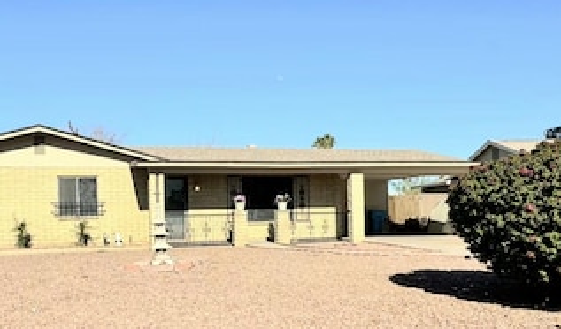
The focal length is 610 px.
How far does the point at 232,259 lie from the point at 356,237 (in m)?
7.09

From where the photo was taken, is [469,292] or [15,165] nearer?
[469,292]

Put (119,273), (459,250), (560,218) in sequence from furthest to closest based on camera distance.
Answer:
(459,250) > (119,273) > (560,218)

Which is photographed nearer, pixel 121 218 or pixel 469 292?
pixel 469 292

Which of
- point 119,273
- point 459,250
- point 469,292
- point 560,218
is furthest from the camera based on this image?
point 459,250

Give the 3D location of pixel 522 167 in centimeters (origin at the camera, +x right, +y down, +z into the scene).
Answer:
(321, 4, 862)

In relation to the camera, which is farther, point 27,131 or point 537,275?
point 27,131

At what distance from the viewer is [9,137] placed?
17850 mm

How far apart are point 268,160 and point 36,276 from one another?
10.4m

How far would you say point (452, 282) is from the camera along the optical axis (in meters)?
11.1

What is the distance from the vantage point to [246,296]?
9394 millimetres

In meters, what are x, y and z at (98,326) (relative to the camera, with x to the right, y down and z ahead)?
(-2.17, 1.93, 7.05)

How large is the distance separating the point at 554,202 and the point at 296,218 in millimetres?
14536

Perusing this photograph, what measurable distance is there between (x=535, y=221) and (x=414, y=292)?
2523 mm

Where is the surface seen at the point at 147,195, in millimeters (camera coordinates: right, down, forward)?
(-4477, 1048, 20104)

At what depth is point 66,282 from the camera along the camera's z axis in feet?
35.2

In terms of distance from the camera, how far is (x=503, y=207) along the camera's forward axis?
8.40 meters

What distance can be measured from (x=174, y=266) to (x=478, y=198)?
6907 millimetres

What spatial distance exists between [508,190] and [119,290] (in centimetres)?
600

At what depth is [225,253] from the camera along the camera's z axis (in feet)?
54.6

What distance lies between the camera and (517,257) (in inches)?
326

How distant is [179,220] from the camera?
20409 mm

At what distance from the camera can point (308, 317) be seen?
7.79 meters
